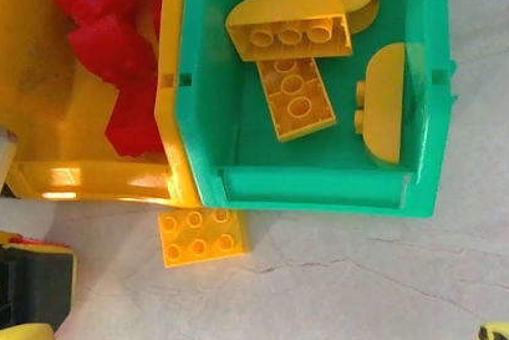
To slide the yellow lego at (x=303, y=23) away from the yellow-orange lego at (x=197, y=234), which way do I push it, left or right, from the camera's view?
=> right
Which way in the image would the yellow-orange lego at (x=197, y=234) need to slide to cover the yellow lego at (x=303, y=23), left or right?
=> right
Viewing this photo on a small screen that starts at the top and scrolls down, which of the yellow-orange lego at (x=197, y=234) or the yellow lego at (x=303, y=23) comes into view last?
=> the yellow-orange lego
